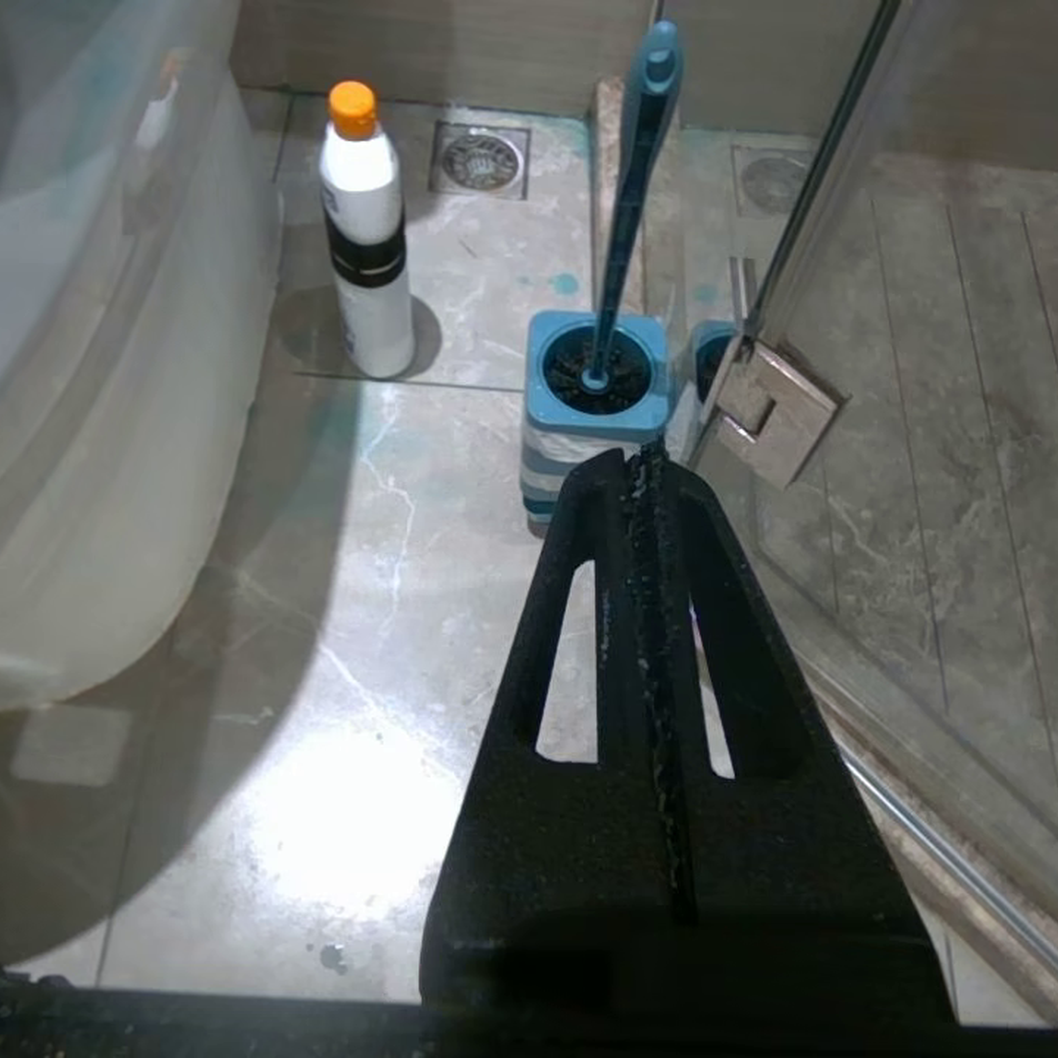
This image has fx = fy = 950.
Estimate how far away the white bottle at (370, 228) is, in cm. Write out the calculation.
Real size ~ 5.1 cm
Opposite edges: (329, 233), (403, 225)
Size in pixels = sqrt((403 - 329)**2 + (233 - 225)**2) = 74 px
Depth = focal length * real size / size in pixels = 950 * 5.1 / 74 = 65.5 cm
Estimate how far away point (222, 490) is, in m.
0.714
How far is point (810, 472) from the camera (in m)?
0.492
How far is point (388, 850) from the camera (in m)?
0.623
